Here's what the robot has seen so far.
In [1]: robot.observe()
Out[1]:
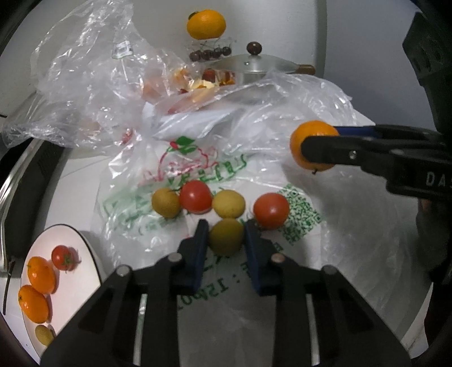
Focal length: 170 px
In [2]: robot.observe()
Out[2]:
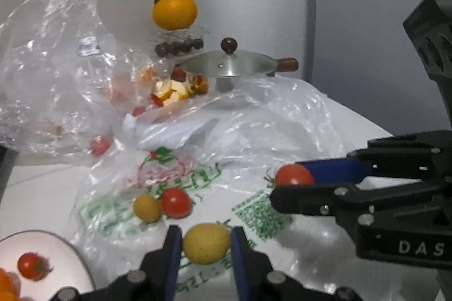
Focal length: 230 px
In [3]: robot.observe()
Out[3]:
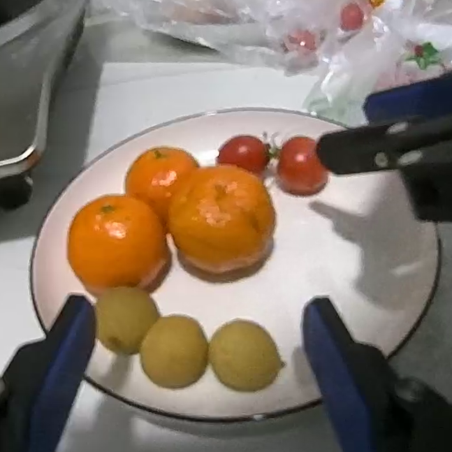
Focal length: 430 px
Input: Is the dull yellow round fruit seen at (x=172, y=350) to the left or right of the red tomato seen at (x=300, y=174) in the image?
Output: left
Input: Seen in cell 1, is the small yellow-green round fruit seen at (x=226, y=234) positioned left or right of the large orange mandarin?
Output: left
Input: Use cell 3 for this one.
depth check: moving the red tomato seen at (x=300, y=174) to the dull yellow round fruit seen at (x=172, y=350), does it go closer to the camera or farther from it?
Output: closer
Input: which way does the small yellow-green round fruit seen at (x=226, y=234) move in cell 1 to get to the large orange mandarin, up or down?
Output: up
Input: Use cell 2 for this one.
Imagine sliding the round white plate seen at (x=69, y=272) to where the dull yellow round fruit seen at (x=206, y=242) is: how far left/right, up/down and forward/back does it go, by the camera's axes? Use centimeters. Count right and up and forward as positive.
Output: +11, +5, -5
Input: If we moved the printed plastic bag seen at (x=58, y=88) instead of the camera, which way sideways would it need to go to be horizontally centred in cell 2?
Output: right
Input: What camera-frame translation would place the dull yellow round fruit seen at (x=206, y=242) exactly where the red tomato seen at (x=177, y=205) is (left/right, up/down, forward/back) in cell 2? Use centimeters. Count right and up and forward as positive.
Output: -3, +1, +9
